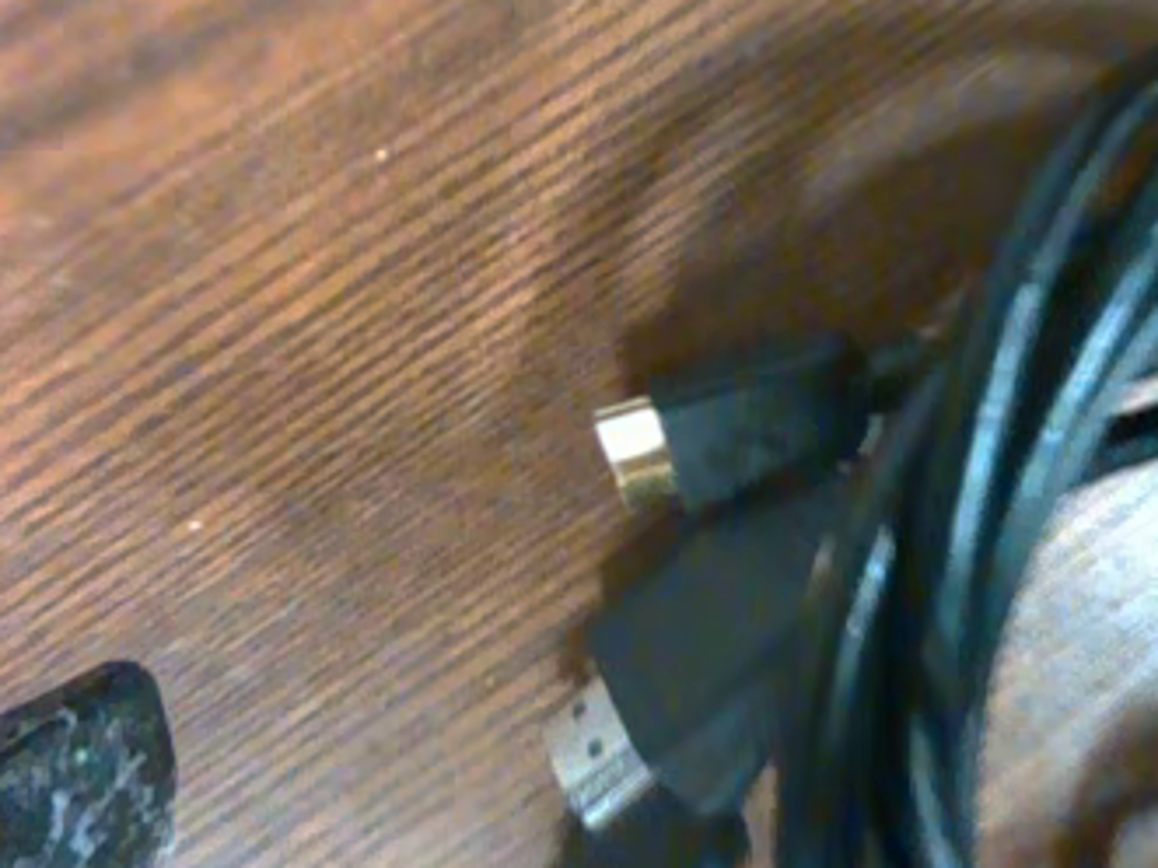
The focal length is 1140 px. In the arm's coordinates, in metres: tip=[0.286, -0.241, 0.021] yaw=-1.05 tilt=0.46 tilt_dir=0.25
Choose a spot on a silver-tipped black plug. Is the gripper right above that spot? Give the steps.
Silver-tipped black plug: at (659, 684)
Where the gripper would land: (704, 676)
Gap right in the picture: about -0.004 m
Gap up in the picture: about -0.001 m
Picture right, in the arm's axes = (cos(yaw), sin(yaw)) = (cos(-1.05), sin(-1.05)) = (0.498, -0.867)
Picture up, in the arm's axes = (-sin(yaw), cos(yaw)) = (0.867, 0.498)
Move = gap right * picture right + gap up * picture up = -0.004 * (0.498, -0.867) + (-0.001) * (0.867, 0.498) = (-0.003, 0.003) m
Target = tip + move = (0.286, -0.241) + (-0.003, 0.003) = (0.283, -0.238) m
Length of the move = sqrt((-0.003)^2 + 0.003^2) = 0.004 m
Lined up (within 0.02 m)? 0.004 < 0.02, so yes
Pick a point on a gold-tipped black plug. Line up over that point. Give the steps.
Gold-tipped black plug: at (715, 435)
Where the gripper would land: (704, 676)
Gap right in the picture: about 0.002 m
Gap up in the picture: about 0.023 m
Picture right, in the arm's axes = (cos(yaw), sin(yaw)) = (cos(-1.05), sin(-1.05)) = (0.498, -0.867)
Picture up, in the arm's axes = (-sin(yaw), cos(yaw)) = (0.867, 0.498)
Move = gap right * picture right + gap up * picture up = 0.002 * (0.498, -0.867) + 0.023 * (0.867, 0.498) = (0.021, 0.010) m
Target = tip + move = (0.286, -0.241) + (0.021, 0.010) = (0.307, -0.231) m
Length of the move = sqrt(0.021^2 + 0.010^2) = 0.023 m
Lined up already (within 0.02 m)? 0.023 >= 0.02, so no
